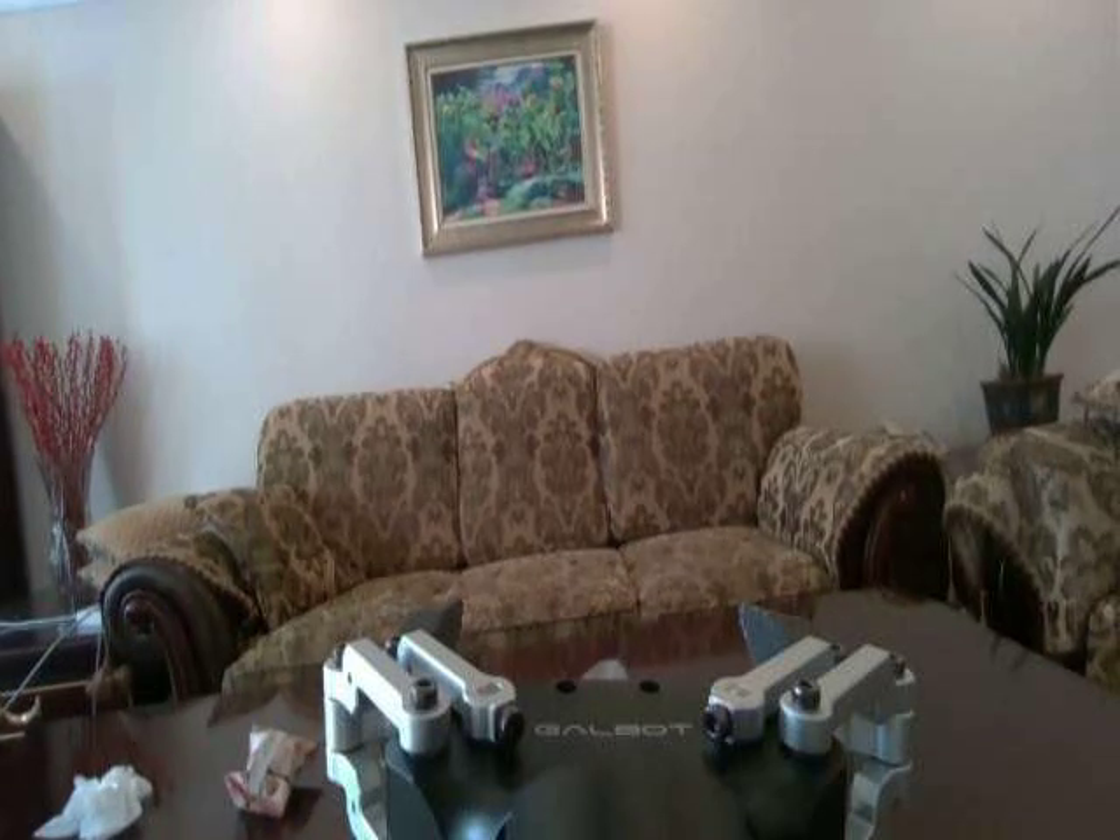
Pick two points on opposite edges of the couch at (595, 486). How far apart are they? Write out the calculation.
Actual size ≈ 258.1 cm
Edges: (90, 554), (928, 442)
Size in the image = √((928 - 90)² + (554 - 442)²) = 845 px
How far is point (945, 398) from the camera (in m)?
2.351
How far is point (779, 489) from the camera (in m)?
1.848
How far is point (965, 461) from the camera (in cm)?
218.4
